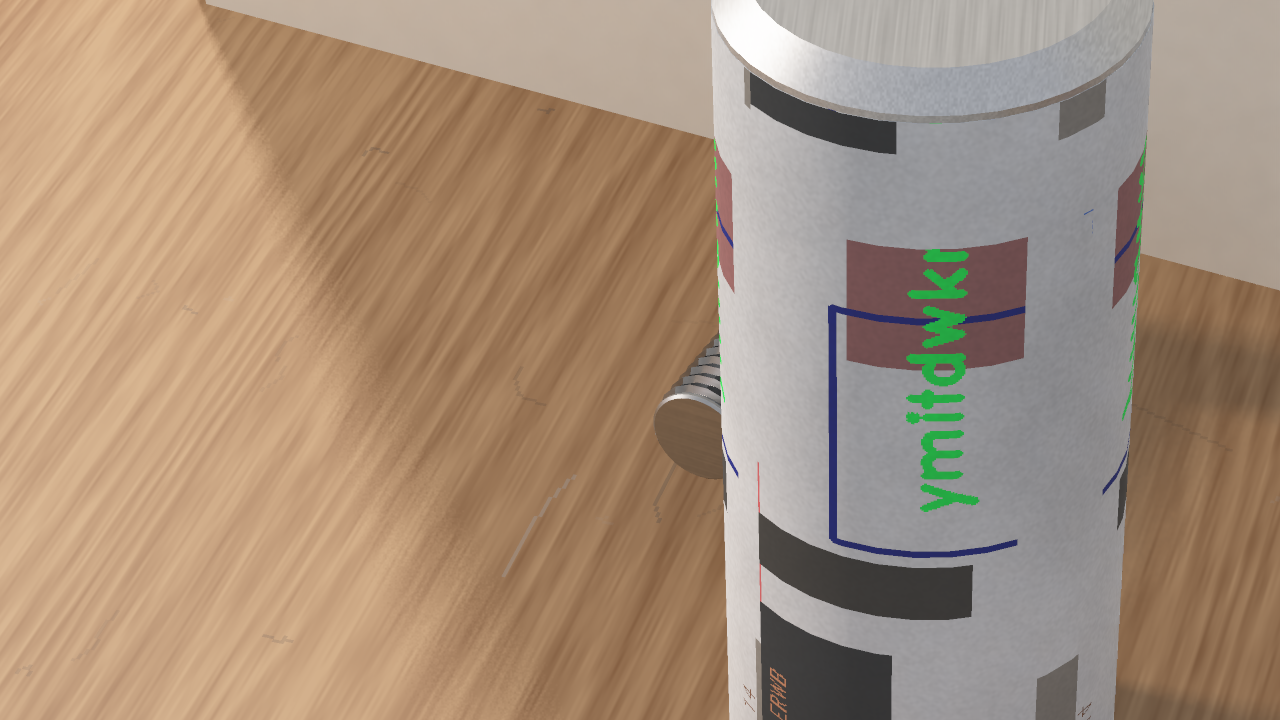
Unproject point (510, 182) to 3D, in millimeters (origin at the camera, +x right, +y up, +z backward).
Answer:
(-22, 30, -663)

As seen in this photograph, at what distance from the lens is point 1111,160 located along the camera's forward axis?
0.462 m

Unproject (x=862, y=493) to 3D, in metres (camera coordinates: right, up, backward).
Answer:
(0.028, -0.017, -0.483)

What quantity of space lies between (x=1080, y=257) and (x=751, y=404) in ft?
0.158

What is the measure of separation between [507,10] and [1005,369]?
226 mm

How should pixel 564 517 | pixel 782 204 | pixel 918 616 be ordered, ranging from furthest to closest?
pixel 564 517, pixel 918 616, pixel 782 204

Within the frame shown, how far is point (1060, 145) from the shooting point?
0.453m

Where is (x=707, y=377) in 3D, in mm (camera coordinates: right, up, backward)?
(10, -3, -576)

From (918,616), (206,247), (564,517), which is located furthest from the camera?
(206,247)

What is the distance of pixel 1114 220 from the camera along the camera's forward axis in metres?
0.468

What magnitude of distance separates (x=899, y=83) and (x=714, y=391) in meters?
0.134

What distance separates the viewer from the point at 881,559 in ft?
1.602

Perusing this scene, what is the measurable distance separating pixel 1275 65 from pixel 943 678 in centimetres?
15.1

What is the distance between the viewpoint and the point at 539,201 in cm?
65.9

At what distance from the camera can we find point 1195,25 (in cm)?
61.0

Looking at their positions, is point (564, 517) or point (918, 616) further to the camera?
point (564, 517)

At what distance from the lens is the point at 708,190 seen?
2.164 feet

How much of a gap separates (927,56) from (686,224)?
8.09 inches

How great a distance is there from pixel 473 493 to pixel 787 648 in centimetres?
10.4

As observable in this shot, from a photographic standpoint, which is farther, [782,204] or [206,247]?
[206,247]

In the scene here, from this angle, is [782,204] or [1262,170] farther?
[1262,170]

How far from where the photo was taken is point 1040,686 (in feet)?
1.660

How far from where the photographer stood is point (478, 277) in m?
0.642
